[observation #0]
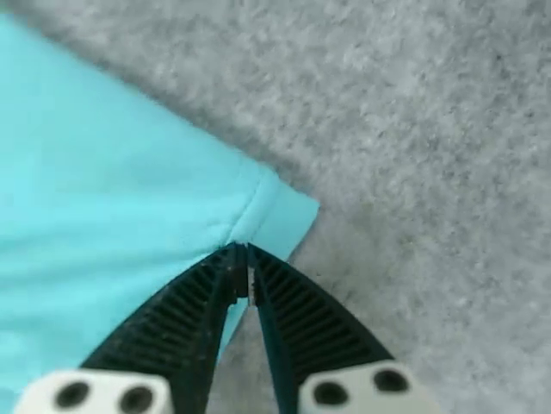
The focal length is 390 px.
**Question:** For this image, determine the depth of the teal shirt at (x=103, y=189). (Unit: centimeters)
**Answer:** 11.6 centimeters.

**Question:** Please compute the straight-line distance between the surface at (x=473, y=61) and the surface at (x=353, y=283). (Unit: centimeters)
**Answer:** 8.7 centimeters.

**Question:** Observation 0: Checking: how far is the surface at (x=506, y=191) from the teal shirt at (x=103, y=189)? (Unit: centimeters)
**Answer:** 14.0 centimeters.

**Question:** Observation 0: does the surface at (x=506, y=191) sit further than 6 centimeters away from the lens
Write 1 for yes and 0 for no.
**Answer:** 1

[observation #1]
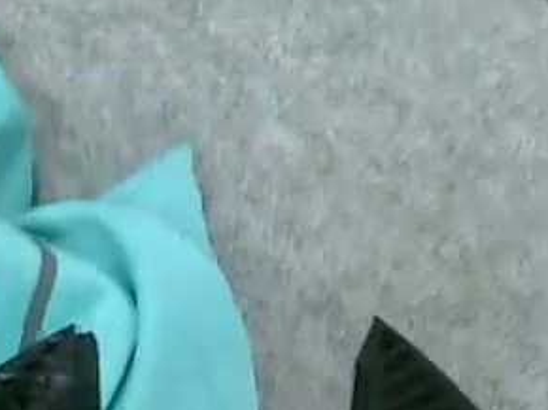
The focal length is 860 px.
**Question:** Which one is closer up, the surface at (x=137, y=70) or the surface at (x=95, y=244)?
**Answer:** The surface at (x=95, y=244).

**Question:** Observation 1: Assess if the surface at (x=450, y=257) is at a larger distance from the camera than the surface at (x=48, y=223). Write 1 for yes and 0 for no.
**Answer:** 1

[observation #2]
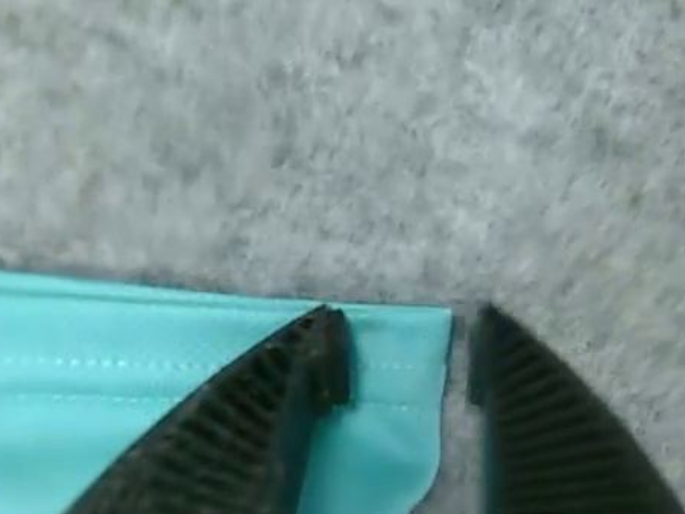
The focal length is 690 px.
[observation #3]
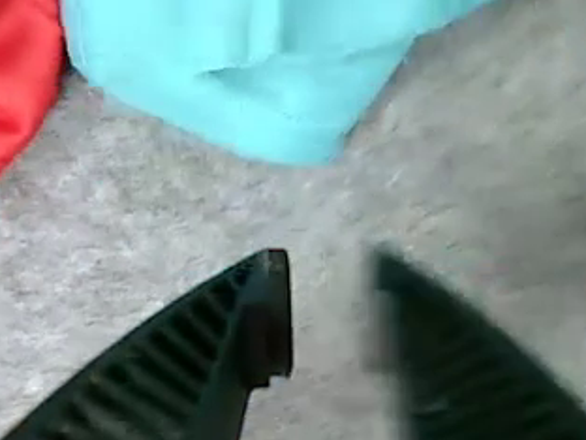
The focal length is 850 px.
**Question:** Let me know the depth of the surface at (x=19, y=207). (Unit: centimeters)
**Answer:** 24.0 centimeters.

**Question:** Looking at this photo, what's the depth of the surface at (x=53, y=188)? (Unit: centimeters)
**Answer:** 23.7 centimeters.

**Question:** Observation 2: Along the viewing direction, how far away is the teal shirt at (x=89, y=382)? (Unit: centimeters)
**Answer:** 11.9 centimeters.

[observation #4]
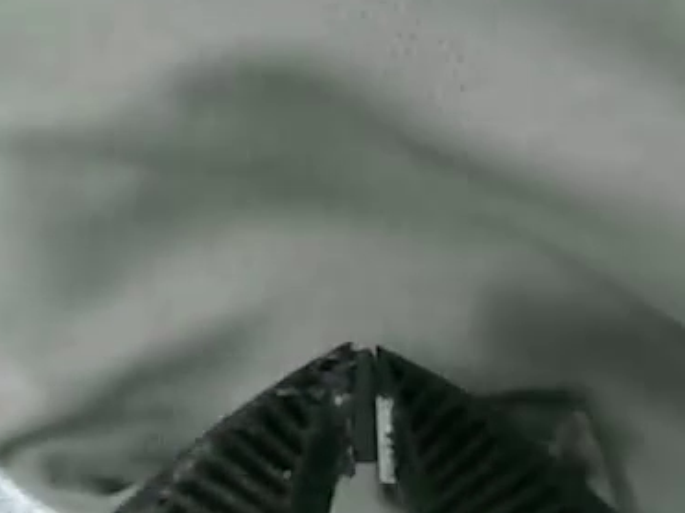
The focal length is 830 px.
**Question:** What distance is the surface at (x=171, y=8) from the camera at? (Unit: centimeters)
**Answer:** 12.7 centimeters.

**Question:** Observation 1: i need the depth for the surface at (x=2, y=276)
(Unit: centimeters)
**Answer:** 19.9 centimeters.

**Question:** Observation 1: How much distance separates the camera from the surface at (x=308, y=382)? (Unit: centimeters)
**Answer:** 27.1 centimeters.

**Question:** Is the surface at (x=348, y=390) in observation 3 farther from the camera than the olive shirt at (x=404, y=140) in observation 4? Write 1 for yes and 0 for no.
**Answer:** 1

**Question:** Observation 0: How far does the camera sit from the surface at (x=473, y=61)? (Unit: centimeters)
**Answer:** 12.7 centimeters.

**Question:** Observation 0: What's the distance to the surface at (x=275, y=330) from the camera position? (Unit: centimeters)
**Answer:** 9.4 centimeters.

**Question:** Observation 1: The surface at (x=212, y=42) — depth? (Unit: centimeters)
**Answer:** 27.5 centimeters.

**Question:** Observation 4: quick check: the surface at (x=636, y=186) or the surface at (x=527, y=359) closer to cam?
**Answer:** The surface at (x=636, y=186).

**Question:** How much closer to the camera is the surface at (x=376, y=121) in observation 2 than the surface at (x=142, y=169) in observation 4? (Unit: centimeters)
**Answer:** 2.2 centimeters.

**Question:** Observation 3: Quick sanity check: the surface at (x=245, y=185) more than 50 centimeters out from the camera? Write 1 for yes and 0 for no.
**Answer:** 0

